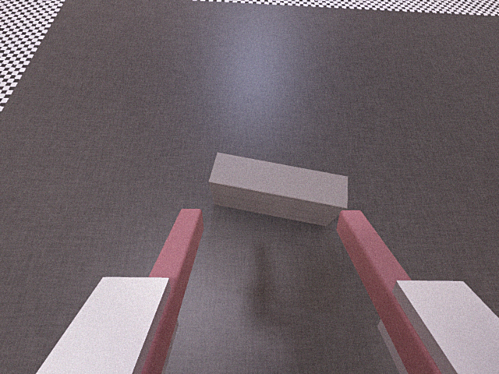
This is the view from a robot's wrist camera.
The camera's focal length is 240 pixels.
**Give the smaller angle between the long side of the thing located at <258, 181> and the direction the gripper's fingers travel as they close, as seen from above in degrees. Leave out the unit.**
10

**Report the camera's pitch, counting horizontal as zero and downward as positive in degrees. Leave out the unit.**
65

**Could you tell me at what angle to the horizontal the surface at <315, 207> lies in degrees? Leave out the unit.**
90

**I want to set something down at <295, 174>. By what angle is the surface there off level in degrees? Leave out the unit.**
0

